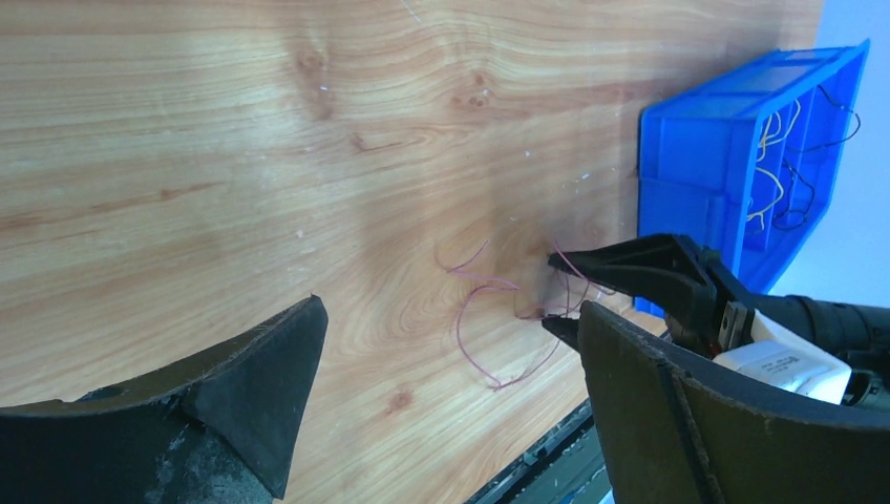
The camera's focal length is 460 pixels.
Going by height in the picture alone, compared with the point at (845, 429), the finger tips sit higher.
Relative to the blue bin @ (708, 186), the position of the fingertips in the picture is lower.
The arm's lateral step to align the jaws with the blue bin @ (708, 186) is 19.1cm to the right.
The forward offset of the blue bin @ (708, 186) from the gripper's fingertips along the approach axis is 17.2cm.
